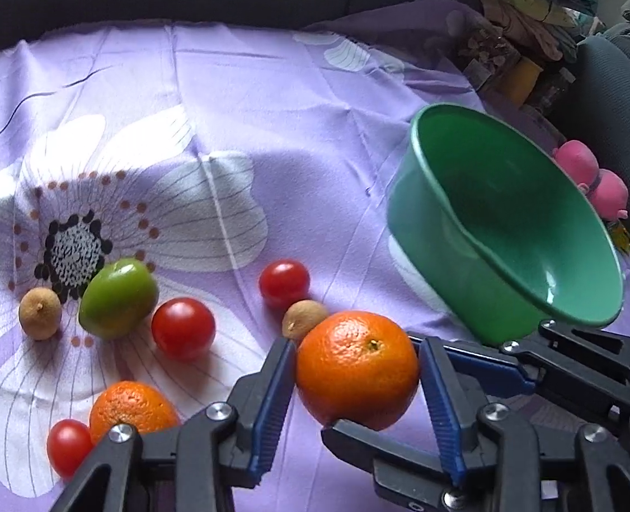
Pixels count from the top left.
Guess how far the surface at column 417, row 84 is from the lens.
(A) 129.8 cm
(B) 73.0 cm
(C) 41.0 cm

C

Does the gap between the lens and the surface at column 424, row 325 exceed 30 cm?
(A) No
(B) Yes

A

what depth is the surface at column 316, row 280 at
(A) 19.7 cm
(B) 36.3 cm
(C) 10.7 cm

A

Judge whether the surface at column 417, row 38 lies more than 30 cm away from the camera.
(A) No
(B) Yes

B

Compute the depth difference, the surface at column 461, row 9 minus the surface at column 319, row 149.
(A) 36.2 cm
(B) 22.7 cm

B

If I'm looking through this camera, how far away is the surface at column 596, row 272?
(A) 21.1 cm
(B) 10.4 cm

A

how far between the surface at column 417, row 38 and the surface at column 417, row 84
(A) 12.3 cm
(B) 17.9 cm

B

